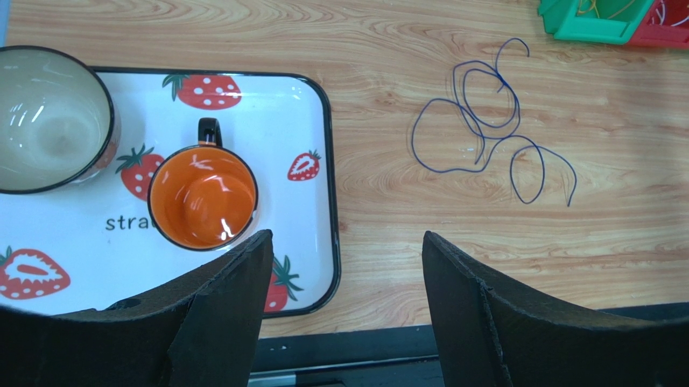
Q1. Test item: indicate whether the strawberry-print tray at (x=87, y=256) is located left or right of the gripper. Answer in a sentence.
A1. Relative to the end effector, the strawberry-print tray falls on the left.

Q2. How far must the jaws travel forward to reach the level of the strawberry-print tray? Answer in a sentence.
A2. Projected onto the approach axis, the distance from the fingertips to the strawberry-print tray comes to 89 mm.

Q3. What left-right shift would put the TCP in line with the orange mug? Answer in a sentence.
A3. Lining my fingers up with the orange mug takes a sideways move of 152 mm left.

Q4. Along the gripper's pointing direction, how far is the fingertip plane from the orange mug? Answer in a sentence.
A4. The along-axis distance from the fingertips to the orange mug works out to 157 mm.

